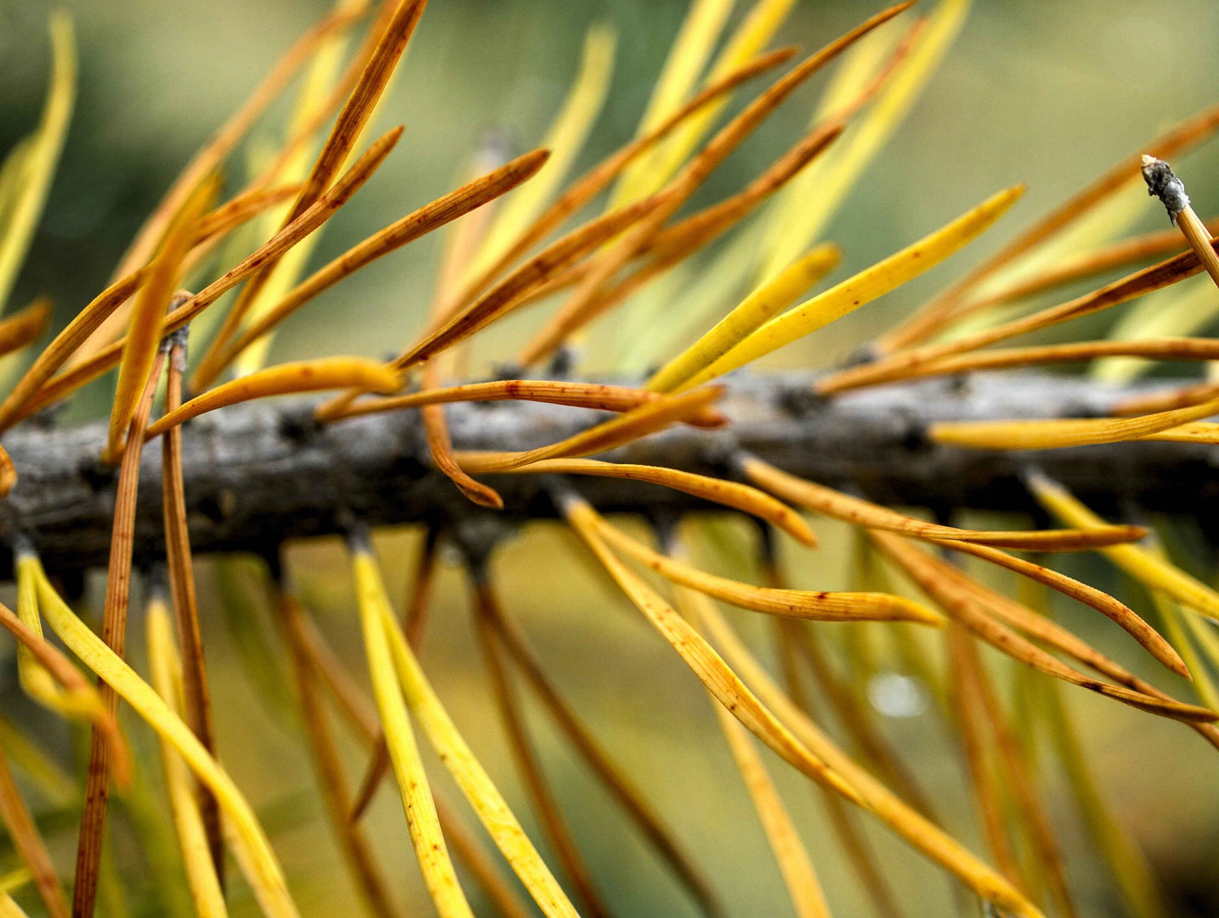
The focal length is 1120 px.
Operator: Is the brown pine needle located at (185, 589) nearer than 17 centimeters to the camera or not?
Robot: yes
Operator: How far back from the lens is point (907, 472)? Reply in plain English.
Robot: Close to 9.9 centimeters.
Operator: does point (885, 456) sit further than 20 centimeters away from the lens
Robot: no
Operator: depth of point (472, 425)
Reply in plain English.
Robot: I'd estimate 9.5 centimeters.
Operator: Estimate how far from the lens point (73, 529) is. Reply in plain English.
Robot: I'd say 8.3 centimeters.
